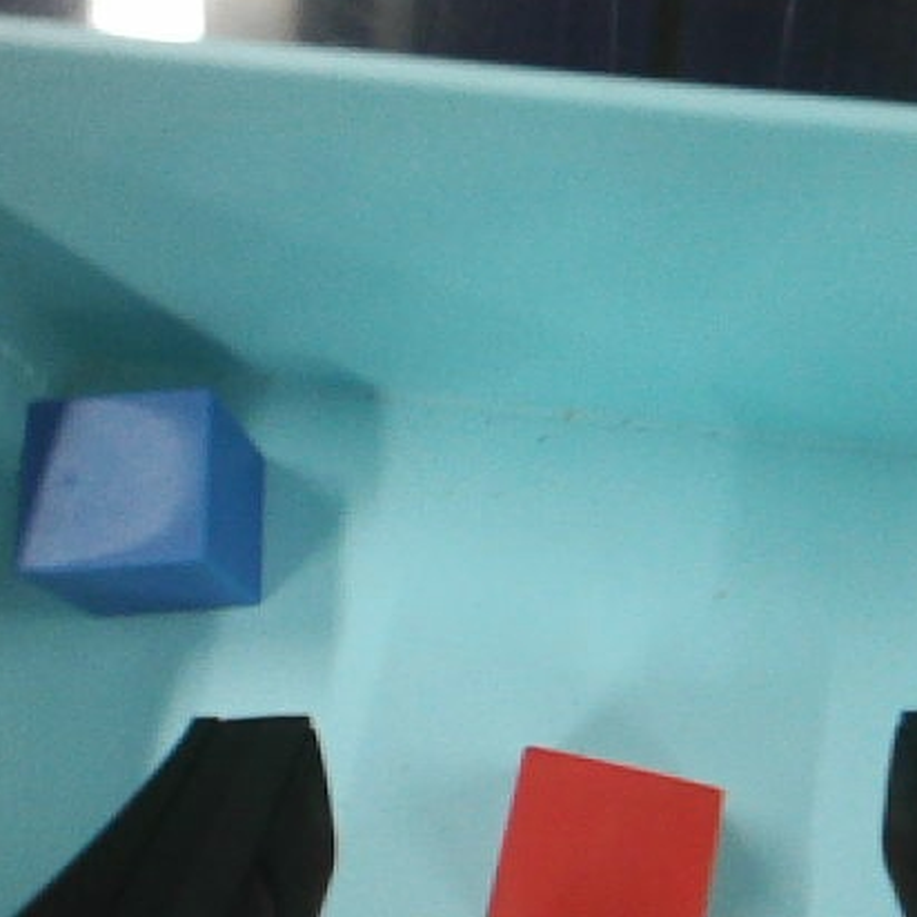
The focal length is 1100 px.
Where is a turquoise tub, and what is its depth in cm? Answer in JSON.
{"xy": [708, 428], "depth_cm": 25.8}
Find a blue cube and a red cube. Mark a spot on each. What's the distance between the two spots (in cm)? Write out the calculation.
Blue cube: at (145, 484), depth ≈ 21.4 cm
Red cube: at (610, 844), depth ≈ 19.2 cm
Difference across the image ≈ 11.0 cm
Depth difference = 21.4 - 19.2 = 2.2 cm
Straight-line distance = √(difference across the image² + depth difference²) = √(11.0² + 2.2²) = 11.2 cm
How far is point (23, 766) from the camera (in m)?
0.230
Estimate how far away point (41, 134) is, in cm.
18.1
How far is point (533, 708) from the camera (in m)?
0.235
